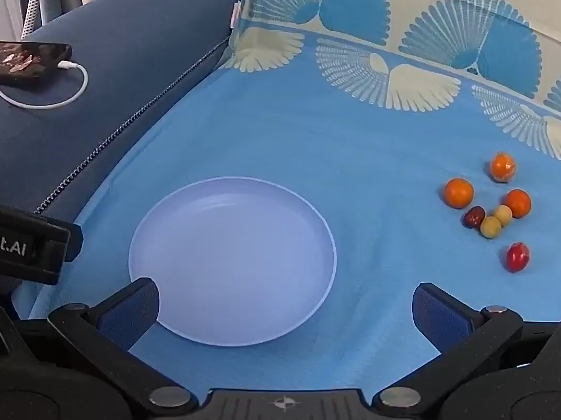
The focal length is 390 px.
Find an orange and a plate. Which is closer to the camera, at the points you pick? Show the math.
Orange: at (459, 192), depth ~ 44.0 cm
Plate: at (238, 255), depth ~ 38.2 cm
Compare the depths: 38.2 < 44.0
Closer to the camera: plate
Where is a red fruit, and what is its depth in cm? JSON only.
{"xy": [517, 253], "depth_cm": 37.4}
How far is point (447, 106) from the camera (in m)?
0.606
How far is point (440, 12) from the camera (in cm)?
59.8
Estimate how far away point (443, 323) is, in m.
0.107
